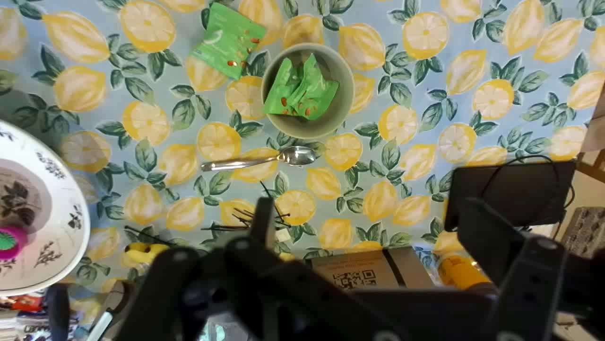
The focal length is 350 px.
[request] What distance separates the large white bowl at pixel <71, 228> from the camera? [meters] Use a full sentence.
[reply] Relative to the camera, the large white bowl at pixel <71, 228> sits at a depth of 0.610 meters.
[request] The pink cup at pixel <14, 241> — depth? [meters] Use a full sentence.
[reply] Relative to the camera, the pink cup at pixel <14, 241> sits at a depth of 0.589 meters.
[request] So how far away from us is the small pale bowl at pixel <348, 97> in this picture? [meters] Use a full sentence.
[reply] The z-distance from the camera to the small pale bowl at pixel <348, 97> is 0.549 meters.
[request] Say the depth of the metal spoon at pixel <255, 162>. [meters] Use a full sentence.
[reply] Looking through the camera, the metal spoon at pixel <255, 162> is about 0.627 meters away.
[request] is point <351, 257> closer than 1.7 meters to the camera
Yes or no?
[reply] yes
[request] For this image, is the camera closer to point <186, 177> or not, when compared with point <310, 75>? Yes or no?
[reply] no
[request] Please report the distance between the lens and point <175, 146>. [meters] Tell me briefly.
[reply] Along the camera's viewing axis, point <175, 146> is 0.604 meters out.
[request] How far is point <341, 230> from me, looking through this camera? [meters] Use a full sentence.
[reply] From where the picture was taken, point <341, 230> is about 0.704 meters away.
